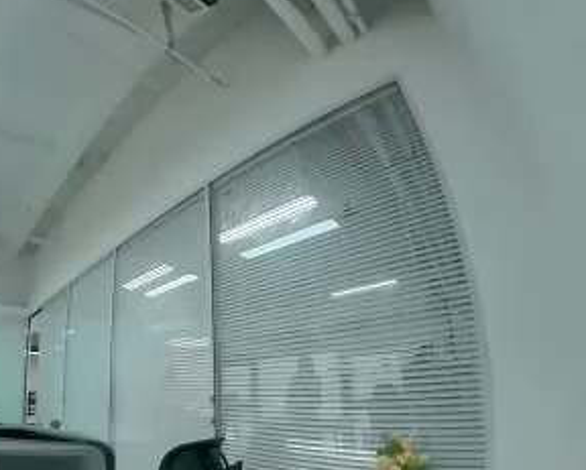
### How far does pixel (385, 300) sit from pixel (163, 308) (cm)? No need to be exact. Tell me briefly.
Just about 131 cm.

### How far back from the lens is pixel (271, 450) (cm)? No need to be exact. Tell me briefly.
Estimated at 108 cm.

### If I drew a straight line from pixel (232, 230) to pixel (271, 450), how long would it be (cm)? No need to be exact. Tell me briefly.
110 cm

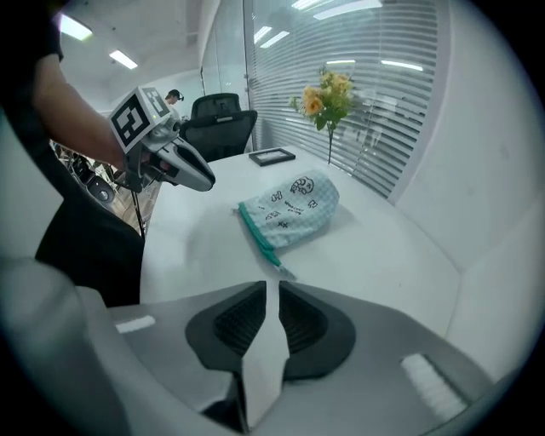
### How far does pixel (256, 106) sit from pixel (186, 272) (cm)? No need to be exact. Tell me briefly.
Just about 111 cm.

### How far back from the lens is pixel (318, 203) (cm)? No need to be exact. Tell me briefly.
Estimated at 25 cm.

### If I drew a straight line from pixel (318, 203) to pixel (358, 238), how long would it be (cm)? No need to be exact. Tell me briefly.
11 cm

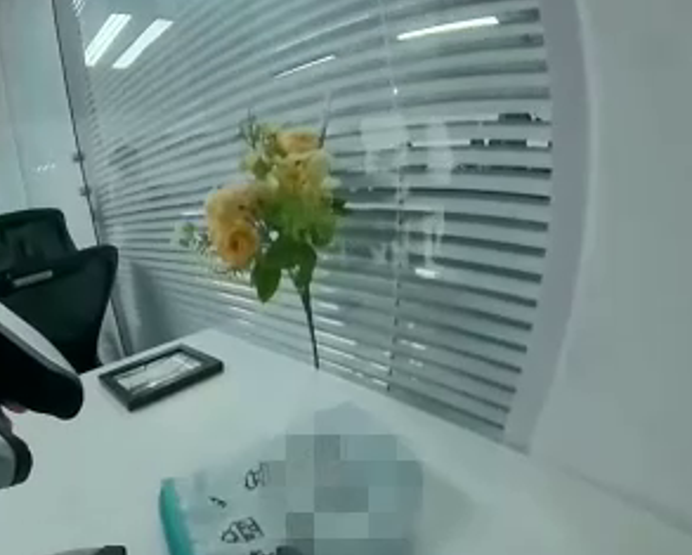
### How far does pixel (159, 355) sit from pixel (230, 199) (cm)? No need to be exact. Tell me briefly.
Just about 31 cm.

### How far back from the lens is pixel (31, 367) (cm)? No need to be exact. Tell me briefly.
Estimated at 11 cm.

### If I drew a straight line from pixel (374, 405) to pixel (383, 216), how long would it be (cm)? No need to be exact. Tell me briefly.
22 cm

